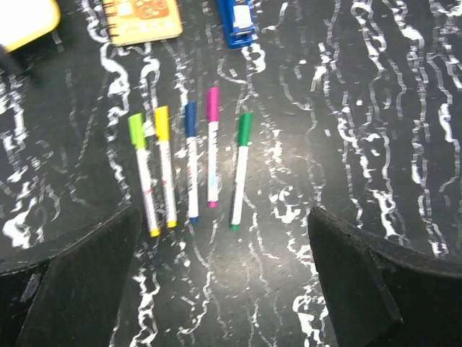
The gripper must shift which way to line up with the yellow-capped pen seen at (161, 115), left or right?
left
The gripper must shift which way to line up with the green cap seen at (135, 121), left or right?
left
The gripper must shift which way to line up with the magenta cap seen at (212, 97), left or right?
left
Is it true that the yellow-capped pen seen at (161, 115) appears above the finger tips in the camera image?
yes
